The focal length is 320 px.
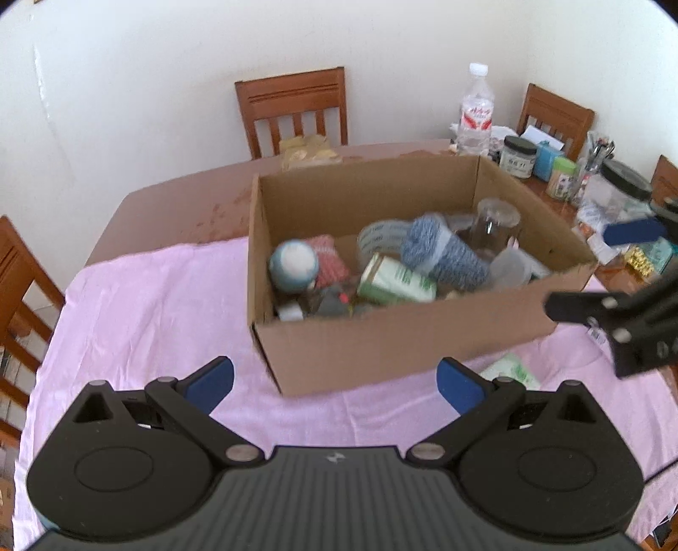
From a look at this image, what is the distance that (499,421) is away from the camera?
7.1 centimetres

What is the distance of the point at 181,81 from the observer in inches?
32.44

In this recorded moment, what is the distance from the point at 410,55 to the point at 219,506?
130.5 cm

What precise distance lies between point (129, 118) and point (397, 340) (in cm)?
119.9

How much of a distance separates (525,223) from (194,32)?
3.632 feet

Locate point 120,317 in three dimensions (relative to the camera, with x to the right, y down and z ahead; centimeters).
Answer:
(-26.1, 3.9, 31.9)

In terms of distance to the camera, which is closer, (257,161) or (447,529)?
(447,529)

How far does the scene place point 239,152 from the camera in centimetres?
107.0

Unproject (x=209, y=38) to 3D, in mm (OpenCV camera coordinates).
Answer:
(-419, -821, 748)

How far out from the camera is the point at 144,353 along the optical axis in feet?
0.924

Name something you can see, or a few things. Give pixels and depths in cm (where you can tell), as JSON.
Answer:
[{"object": "dark-lidded jar", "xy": [517, 157], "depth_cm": 49.1}, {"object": "green-and-white carton", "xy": [396, 280], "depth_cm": 25.6}, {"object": "round blue-and-white toy", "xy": [293, 267], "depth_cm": 26.7}, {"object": "upright water bottle", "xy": [477, 112]}, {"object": "cardboard box", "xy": [394, 339], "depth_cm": 20.5}, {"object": "blue-and-white yarn roll", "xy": [441, 250], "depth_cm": 25.0}]

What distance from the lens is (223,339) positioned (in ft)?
0.978

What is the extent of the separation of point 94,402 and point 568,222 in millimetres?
610

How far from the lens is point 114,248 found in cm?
43.5

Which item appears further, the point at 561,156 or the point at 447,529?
the point at 561,156

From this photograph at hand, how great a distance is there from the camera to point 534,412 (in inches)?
3.02

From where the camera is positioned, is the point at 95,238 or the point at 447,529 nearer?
the point at 447,529

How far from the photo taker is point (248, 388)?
259 millimetres
